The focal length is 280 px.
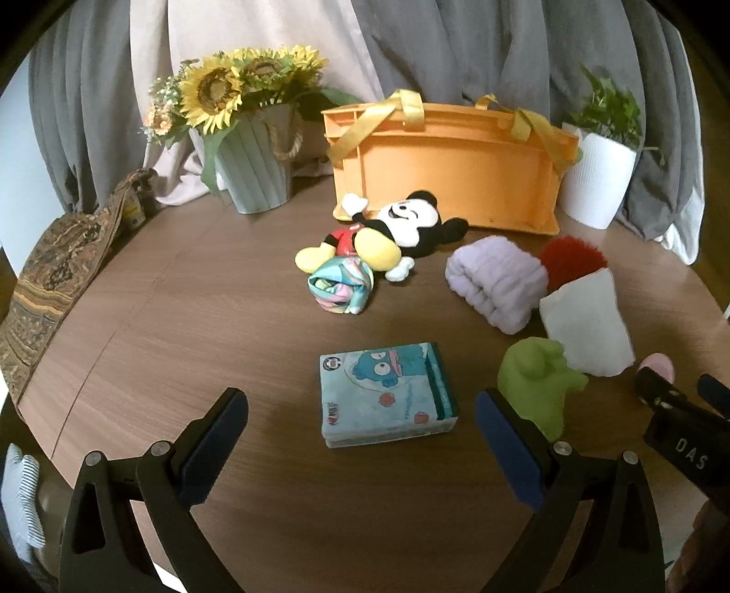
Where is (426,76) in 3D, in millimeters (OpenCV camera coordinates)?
(110, -394, 343)

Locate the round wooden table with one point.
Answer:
(183, 329)

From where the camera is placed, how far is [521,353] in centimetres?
13.1

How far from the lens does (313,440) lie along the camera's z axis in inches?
5.88

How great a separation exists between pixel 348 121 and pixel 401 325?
207 millimetres

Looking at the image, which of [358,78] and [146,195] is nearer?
[358,78]

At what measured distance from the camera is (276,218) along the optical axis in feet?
1.222

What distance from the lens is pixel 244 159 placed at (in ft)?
1.048

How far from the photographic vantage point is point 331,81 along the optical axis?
363mm

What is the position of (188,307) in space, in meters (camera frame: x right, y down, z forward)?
(-0.175, -0.002, 0.245)

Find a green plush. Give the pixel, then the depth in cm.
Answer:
[539,383], 12.0 cm

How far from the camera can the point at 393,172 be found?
0.278 metres

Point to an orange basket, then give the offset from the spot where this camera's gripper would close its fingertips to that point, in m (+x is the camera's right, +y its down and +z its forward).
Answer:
[452,178], offset (0.099, -0.177, 0.140)

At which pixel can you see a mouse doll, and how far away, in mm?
[393, 228], 244 mm

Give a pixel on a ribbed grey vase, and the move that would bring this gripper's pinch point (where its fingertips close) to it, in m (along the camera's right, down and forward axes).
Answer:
[258, 169], offset (-0.145, -0.231, 0.209)

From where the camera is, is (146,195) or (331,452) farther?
(146,195)

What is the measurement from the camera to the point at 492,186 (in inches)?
10.53

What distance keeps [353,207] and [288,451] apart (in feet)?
0.750

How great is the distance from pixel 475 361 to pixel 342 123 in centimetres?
25.0

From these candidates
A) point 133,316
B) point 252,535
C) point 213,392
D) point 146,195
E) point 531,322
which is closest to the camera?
point 252,535

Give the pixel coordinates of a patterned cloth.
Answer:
(46, 283)

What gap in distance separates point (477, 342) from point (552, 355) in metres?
0.072

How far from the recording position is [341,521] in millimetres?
115
